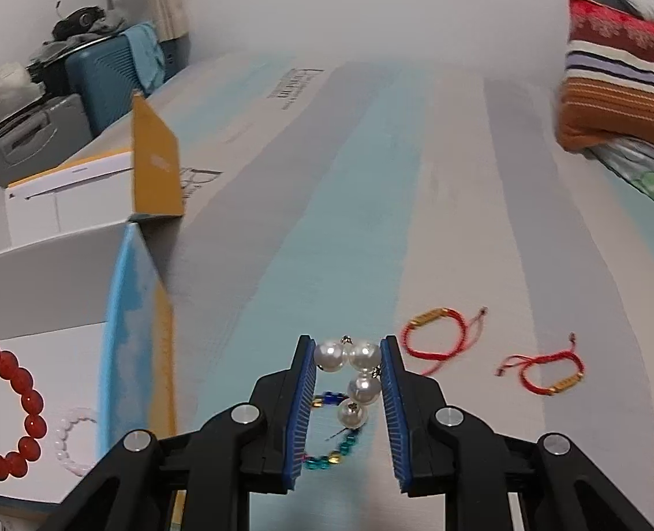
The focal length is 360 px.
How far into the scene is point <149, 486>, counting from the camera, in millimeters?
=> 58 mm.
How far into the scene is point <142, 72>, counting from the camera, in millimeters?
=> 947 mm.
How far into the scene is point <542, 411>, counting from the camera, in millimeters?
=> 254 mm.
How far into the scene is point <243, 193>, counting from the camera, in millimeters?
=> 530 mm.
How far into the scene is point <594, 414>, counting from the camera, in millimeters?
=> 241 mm.
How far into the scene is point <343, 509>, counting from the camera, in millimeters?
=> 217 mm.
